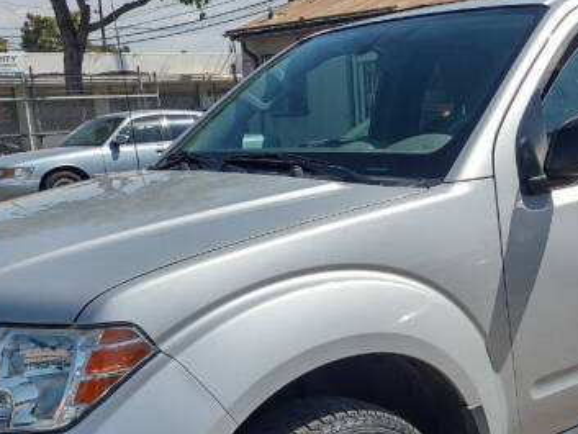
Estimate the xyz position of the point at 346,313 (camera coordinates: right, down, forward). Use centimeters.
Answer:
(15, 25, 244)

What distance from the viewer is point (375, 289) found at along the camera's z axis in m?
2.52

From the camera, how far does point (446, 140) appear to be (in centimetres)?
296

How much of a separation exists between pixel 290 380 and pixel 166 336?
33 centimetres

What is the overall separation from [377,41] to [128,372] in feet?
6.45

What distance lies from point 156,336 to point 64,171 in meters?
14.1

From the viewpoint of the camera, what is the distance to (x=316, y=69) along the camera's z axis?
12.5 ft

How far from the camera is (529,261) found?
2848 millimetres

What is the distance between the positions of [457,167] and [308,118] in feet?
2.85

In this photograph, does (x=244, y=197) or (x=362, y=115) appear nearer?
(x=244, y=197)

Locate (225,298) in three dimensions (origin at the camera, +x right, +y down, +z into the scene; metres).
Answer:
(-0.15, 0.19, 2.28)

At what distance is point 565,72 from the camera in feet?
10.4

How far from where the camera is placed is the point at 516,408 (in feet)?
9.37

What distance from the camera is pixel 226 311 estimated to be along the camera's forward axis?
227 centimetres

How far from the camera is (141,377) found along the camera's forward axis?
214cm

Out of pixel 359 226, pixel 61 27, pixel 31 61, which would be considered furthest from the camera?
pixel 31 61

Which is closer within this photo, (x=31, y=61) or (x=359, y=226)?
(x=359, y=226)

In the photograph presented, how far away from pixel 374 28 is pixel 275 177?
1.03 metres

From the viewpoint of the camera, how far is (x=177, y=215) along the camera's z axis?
8.82 ft

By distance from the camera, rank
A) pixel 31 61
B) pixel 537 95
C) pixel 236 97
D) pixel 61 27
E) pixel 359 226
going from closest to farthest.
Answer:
pixel 359 226 < pixel 537 95 < pixel 236 97 < pixel 61 27 < pixel 31 61

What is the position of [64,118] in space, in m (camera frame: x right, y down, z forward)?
(-8.85, -3.81, 40.06)

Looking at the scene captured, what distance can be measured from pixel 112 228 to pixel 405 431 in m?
0.96

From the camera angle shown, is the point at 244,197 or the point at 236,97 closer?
the point at 244,197
